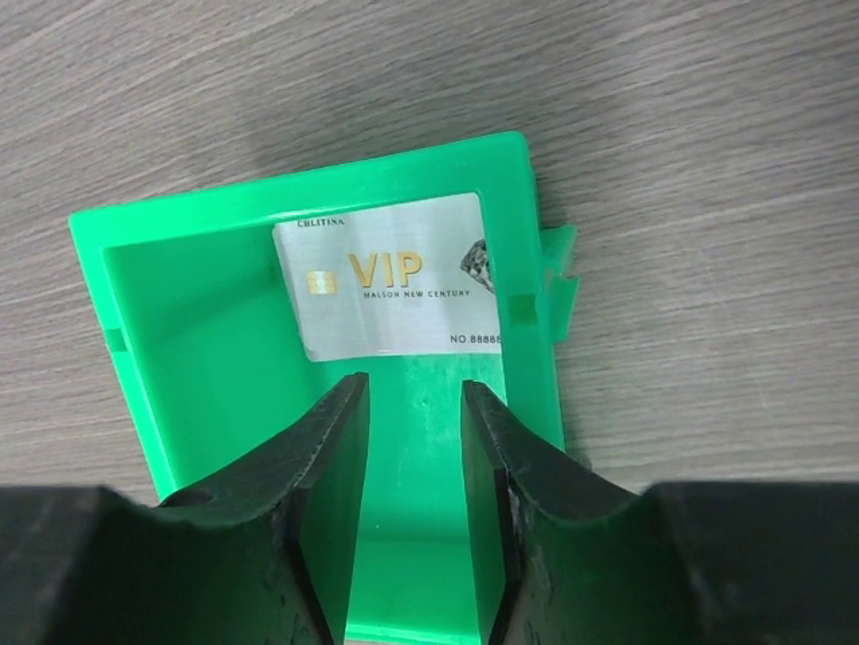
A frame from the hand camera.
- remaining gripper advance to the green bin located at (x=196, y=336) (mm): 28
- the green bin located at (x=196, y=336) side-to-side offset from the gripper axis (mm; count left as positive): +66
